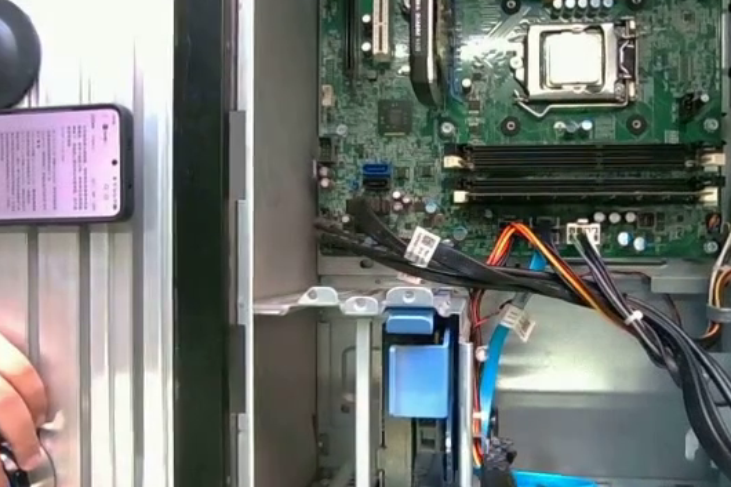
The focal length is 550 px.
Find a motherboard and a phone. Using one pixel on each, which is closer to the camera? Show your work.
Motherboard: pixel (522, 72), depth ≈ 33.4 cm
Phone: pixel (59, 162), depth ≈ 36.9 cm
Depths: 33.4 < 36.9
Closer to the camera: motherboard
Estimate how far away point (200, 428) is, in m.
0.190
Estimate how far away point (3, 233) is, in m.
0.388
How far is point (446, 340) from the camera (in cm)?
20.5
